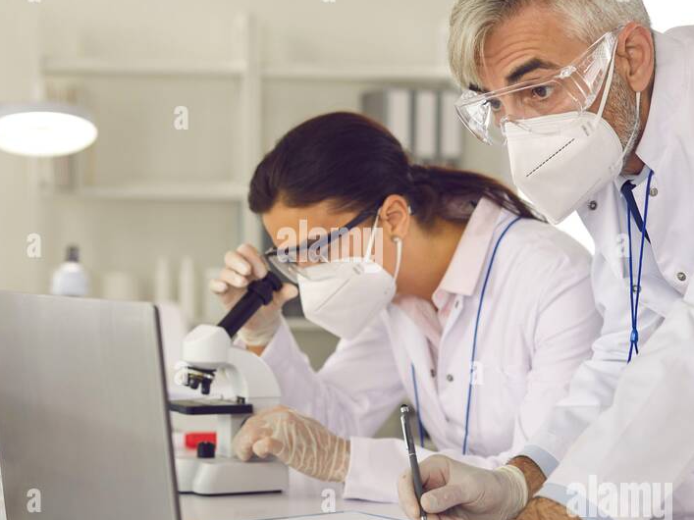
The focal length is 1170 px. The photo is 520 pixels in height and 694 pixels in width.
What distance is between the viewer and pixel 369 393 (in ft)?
7.60

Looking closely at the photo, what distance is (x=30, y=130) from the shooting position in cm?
321

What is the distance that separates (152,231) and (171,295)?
0.27 metres

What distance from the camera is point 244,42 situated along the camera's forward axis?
4.28m

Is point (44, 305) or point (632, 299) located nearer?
point (44, 305)

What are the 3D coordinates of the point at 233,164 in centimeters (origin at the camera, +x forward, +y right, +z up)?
(446, -44, 37)

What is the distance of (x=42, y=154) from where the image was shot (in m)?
3.35

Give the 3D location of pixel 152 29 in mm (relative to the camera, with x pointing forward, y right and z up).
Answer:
(4449, -740, 875)

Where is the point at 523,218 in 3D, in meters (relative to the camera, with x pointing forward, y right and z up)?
(2.07, 0.31, 0.07)

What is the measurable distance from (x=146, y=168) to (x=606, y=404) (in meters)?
3.17

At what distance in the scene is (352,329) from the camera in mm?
2113

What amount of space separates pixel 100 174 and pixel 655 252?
3.18 m

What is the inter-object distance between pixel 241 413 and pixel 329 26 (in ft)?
10.0

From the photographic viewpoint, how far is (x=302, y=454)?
66.5 inches

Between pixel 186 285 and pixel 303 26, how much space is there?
1143mm

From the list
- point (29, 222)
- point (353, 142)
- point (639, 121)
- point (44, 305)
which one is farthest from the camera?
point (29, 222)

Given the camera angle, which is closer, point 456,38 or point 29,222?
point 456,38

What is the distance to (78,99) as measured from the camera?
13.9 feet

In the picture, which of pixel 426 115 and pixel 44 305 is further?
pixel 426 115

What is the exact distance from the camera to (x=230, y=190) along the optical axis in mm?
4214

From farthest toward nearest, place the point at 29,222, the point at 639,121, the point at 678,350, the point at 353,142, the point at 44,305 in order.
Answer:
the point at 29,222 > the point at 353,142 > the point at 639,121 > the point at 678,350 > the point at 44,305

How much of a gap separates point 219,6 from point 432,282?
271 centimetres

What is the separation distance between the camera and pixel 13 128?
3.16 metres
